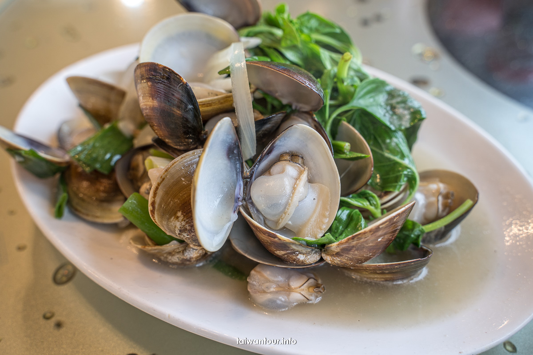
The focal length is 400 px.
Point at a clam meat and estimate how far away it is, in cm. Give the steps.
Location: (283, 287)
Opposite edges: (248, 285), (324, 289)
Size in pixels = sqrt((324 - 248)^2 + (289 - 285)^2) = 76 px
Real size ≈ 2.9 cm
Depth = focal length * real size / size in pixels = 400 * 2.9 / 76 = 15.3 cm
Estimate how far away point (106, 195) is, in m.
0.187
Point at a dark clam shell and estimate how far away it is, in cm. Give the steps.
Location: (169, 105)
Opposite edges: (143, 63), (194, 148)
Size in pixels = sqrt((194 - 143)^2 + (148 - 63)^2) = 99 px
Real size ≈ 3.7 cm
Depth = focal length * real size / size in pixels = 400 * 3.7 / 99 = 14.9 cm
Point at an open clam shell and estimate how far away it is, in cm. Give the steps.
Location: (316, 175)
Opposite edges: (285, 261), (306, 125)
Size in pixels = sqrt((306 - 285)^2 + (261 - 125)^2) = 138 px
Real size ≈ 4.9 cm
Depth = focal length * real size / size in pixels = 400 * 4.9 / 138 = 14.2 cm
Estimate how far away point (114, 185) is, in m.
0.189
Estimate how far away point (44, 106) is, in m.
0.224
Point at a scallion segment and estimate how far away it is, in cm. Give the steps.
Location: (144, 219)
Opposite edges: (126, 199), (167, 243)
Size in pixels = sqrt((167 - 126)^2 + (243 - 199)^2) = 60 px
Real size ≈ 2.4 cm
Depth = focal length * real size / size in pixels = 400 * 2.4 / 60 = 16.0 cm
